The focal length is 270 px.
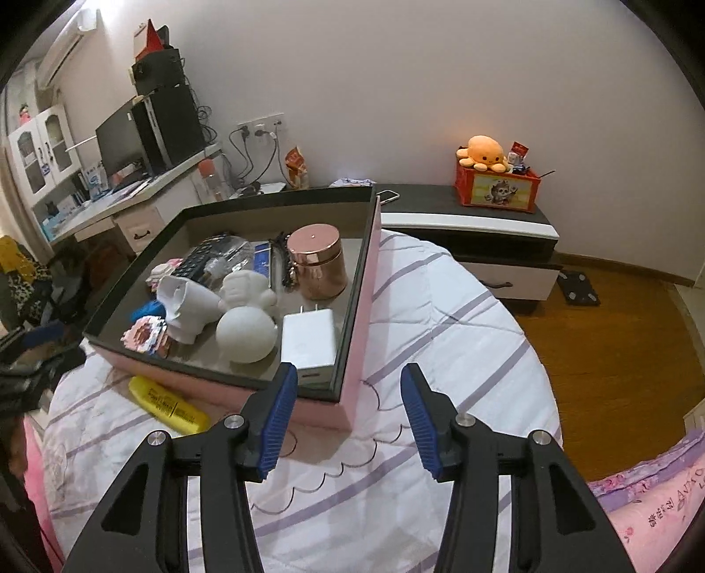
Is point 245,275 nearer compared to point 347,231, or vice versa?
point 245,275

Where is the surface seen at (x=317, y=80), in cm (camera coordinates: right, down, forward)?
(-12.0, -90.8, 83.8)

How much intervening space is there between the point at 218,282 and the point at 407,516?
0.28 m

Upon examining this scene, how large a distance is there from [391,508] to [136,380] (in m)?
0.23

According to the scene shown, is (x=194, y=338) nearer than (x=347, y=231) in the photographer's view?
Yes

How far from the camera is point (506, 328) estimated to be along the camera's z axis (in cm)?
19.9

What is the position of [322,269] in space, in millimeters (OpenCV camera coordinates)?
(-20, -27, 220)

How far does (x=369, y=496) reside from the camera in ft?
0.42

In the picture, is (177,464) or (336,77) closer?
(177,464)

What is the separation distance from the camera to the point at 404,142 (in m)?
1.00

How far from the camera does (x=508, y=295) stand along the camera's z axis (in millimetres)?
1001

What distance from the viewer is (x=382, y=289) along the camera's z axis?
0.797 feet

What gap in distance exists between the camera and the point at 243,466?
0.06m

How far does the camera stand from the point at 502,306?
21.6 cm

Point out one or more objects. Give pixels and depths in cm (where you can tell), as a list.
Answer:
- remote [198, 260]: 27.7 cm
- pink pillow [652, 507]
- yellow marker [170, 403]: 17.4 cm
- wood floor [617, 353]
- white charger [309, 340]: 18.6 cm
- white ball [247, 335]: 18.3 cm

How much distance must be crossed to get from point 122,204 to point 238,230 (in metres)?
0.90

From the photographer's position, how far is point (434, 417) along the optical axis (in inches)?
3.14

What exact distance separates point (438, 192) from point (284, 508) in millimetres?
1171
